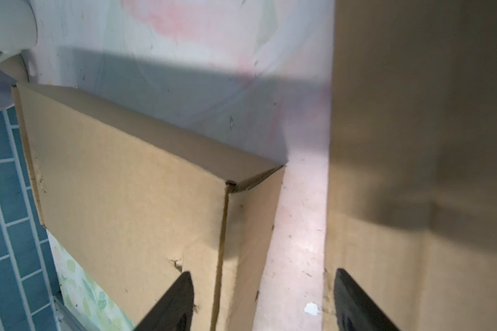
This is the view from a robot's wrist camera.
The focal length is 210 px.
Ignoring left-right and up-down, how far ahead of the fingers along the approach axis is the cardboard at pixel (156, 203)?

4.3 centimeters.

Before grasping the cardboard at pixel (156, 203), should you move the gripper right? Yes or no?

No.

